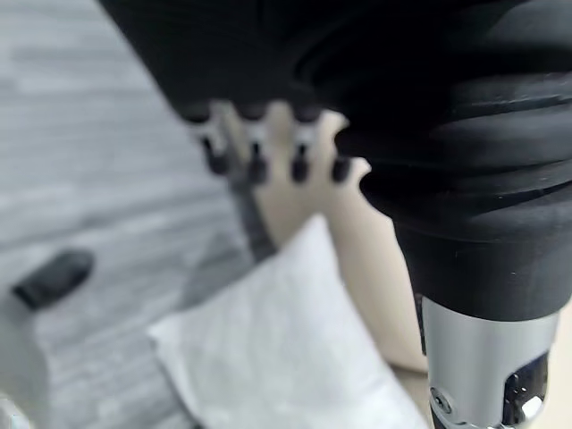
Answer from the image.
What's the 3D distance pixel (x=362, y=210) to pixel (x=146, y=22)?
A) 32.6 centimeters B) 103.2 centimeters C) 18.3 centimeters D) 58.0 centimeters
A

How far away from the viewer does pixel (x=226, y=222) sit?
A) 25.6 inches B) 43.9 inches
A

